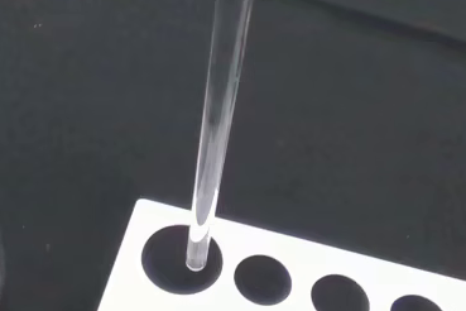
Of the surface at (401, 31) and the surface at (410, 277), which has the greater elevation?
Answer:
The surface at (410, 277)
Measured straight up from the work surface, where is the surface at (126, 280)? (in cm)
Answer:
8.7 centimeters
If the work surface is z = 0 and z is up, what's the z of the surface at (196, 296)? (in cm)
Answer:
8.7 centimeters
